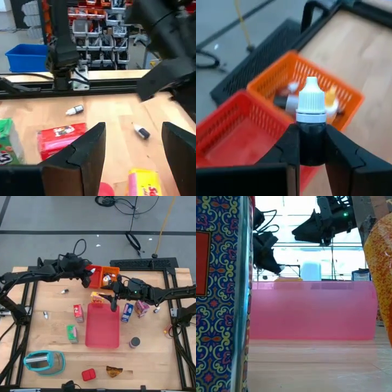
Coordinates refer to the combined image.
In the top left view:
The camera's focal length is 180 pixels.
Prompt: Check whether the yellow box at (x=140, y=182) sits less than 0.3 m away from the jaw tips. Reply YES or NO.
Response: YES

